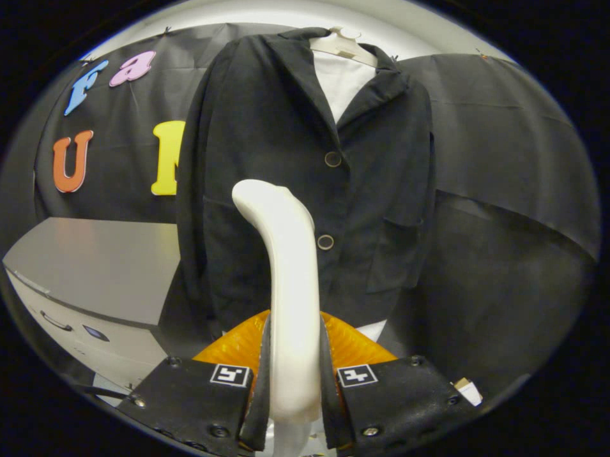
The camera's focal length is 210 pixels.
1. the depth at the spot at pixel (309, 100)? Tell me briefly.
From the lens, the spot at pixel (309, 100) is about 0.192 m away.
2. the depth at the spot at pixel (465, 202)? Tell me briefly.
From the lens, the spot at pixel (465, 202) is about 0.454 m away.
3. the depth at the spot at pixel (245, 346)? Tell me briefly.
From the lens, the spot at pixel (245, 346) is about 0.088 m away.
